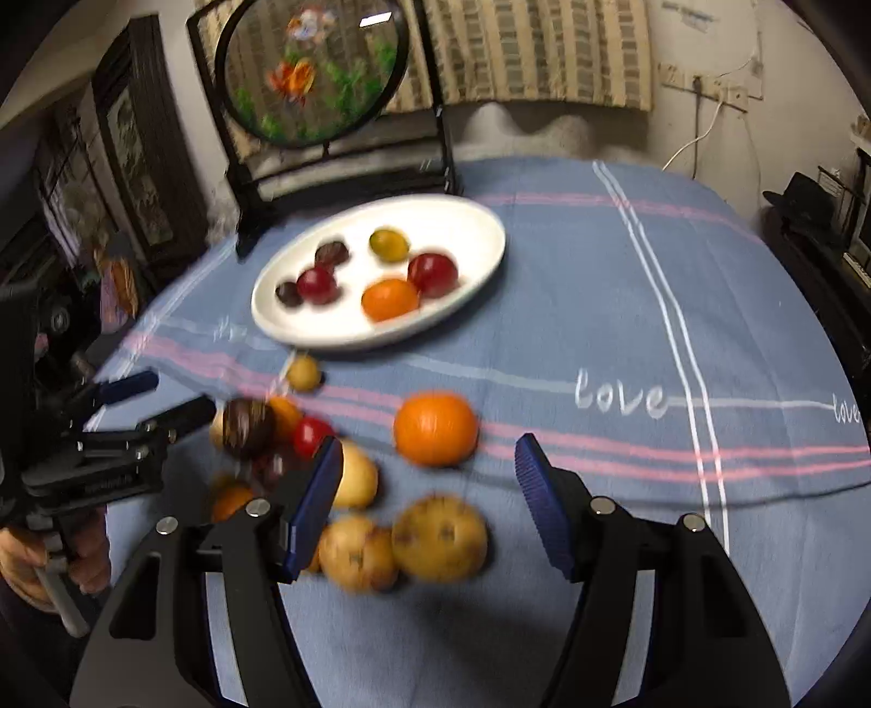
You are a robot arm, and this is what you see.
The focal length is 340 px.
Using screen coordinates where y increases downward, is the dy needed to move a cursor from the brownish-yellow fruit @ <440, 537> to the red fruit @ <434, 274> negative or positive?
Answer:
Negative.
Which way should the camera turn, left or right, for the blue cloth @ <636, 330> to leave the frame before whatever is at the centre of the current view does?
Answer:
Left.
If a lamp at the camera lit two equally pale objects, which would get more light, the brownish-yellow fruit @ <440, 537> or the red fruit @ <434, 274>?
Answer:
The brownish-yellow fruit.
